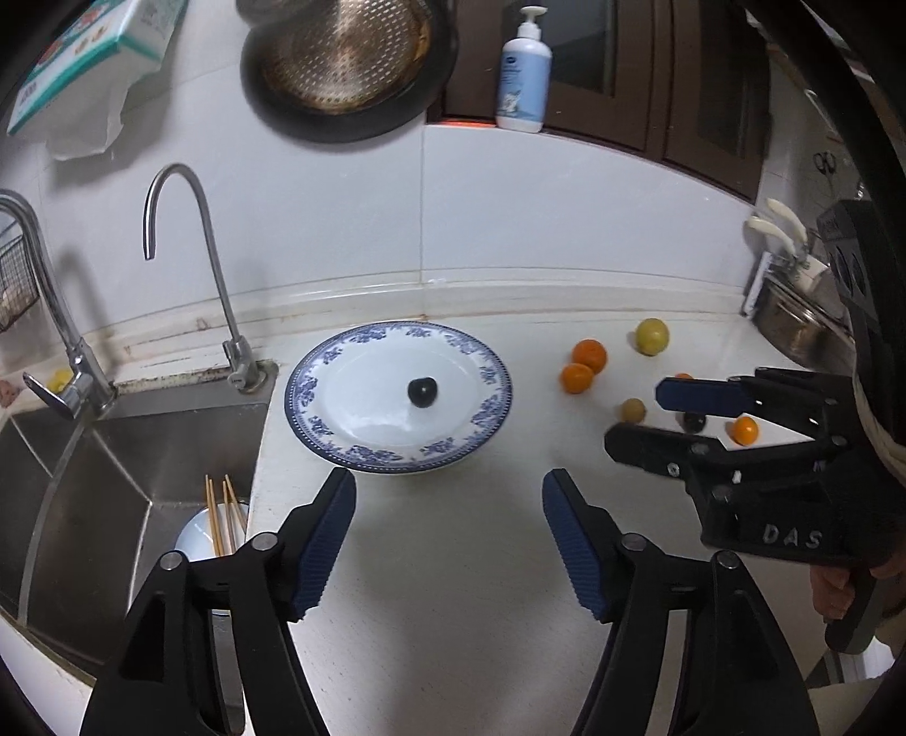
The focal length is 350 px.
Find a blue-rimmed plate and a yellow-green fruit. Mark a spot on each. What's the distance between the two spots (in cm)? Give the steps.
Blue-rimmed plate: pixel (350, 407), depth ≈ 31.4 cm
Yellow-green fruit: pixel (652, 336), depth ≈ 39.0 cm
Offset across the image ≈ 36.2 cm
Depth offset = 39.0 − 31.4 = 7.6 cm
Straight-line distance = √(offset across the image² + depth offset²) = √(36.2² + 7.6²) = 37.0 cm
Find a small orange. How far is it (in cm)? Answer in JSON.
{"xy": [589, 354], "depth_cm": 35.6}
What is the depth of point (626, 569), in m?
0.066
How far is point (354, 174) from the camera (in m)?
0.326
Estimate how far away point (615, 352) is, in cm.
41.2
